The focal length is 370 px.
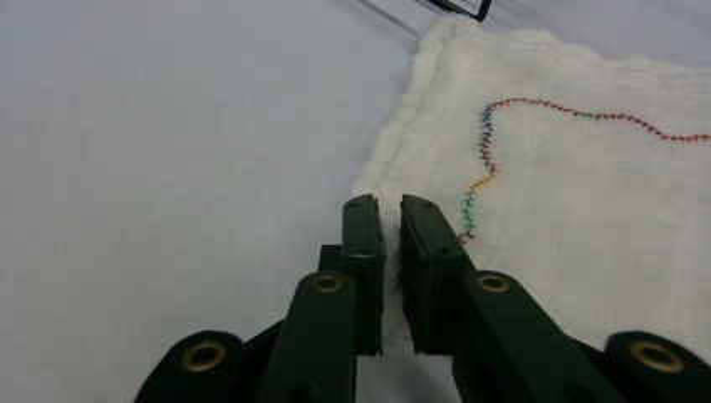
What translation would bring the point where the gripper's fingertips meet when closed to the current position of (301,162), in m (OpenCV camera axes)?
(-0.029, -0.021, 0.026)

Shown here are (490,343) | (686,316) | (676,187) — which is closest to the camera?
(490,343)

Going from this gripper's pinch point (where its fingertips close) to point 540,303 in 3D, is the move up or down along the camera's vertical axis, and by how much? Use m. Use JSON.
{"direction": "down", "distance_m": 0.020}

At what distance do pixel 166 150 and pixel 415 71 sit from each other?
106mm

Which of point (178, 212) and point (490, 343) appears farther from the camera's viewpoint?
point (178, 212)

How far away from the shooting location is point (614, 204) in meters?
0.112

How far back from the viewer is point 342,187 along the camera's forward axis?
0.132 meters

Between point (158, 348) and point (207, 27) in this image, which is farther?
point (207, 27)

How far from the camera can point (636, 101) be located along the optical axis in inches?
5.62

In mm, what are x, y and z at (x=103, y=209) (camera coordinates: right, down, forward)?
(-88, 3, 127)

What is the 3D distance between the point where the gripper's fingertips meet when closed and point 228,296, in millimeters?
53

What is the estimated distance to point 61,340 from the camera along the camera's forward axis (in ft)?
0.346

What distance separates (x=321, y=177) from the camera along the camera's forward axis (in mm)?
135

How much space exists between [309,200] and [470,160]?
57mm

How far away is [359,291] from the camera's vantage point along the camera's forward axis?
74mm

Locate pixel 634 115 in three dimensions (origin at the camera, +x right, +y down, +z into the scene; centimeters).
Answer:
(10.7, -3.3, 13.9)

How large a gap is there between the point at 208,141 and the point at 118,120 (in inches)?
1.60

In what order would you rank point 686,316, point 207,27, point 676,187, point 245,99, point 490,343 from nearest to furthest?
point 490,343, point 686,316, point 676,187, point 245,99, point 207,27

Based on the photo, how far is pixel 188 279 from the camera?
115mm

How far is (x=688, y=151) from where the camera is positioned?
124mm

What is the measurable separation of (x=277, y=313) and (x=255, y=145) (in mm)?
66

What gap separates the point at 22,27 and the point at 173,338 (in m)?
0.177

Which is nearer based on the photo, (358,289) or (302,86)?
(358,289)

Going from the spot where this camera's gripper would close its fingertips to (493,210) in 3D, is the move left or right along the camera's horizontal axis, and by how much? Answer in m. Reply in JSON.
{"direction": "right", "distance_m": 0.032}

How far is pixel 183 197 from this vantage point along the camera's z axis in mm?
130

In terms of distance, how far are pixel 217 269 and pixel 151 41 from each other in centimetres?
12.4

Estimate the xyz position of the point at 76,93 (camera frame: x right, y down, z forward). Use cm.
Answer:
(-11.9, -4.6, 15.4)
